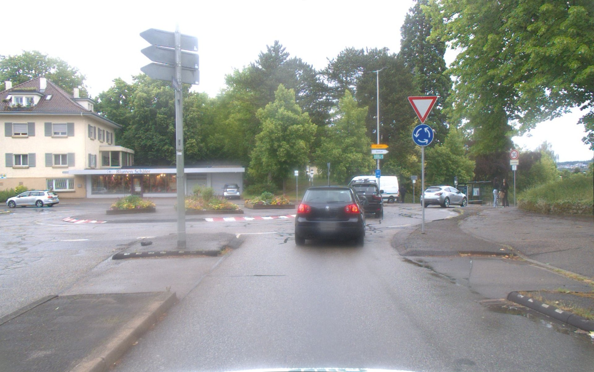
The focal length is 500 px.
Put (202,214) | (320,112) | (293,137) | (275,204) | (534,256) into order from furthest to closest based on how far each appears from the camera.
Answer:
(320,112)
(293,137)
(275,204)
(202,214)
(534,256)

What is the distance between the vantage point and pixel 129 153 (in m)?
66.2

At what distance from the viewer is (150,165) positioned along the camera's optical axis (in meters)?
62.3

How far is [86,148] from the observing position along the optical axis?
5544cm

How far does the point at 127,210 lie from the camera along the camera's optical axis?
2674 centimetres

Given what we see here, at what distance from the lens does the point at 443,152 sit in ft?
199

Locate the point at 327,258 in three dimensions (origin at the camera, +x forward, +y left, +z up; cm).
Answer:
(1025, -53, -147)

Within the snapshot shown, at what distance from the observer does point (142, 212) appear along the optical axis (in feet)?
88.3

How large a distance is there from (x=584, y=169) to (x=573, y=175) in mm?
1903

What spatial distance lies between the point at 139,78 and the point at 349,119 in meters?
37.3

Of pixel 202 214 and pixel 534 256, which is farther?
pixel 202 214

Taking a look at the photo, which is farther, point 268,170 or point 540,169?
point 540,169

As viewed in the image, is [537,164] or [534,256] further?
[537,164]

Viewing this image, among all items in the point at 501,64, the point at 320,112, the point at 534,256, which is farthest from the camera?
the point at 320,112

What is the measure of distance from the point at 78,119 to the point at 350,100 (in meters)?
30.0

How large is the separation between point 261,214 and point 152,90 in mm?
51732

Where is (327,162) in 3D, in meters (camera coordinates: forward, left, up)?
(53.09, -2.74, 2.06)

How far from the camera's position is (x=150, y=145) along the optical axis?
69.2 m

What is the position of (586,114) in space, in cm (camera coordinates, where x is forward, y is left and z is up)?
(1636, -933, 212)

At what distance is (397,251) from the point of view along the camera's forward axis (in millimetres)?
11204

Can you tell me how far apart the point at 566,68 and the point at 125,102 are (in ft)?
221

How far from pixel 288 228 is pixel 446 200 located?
19308 millimetres

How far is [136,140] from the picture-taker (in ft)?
228
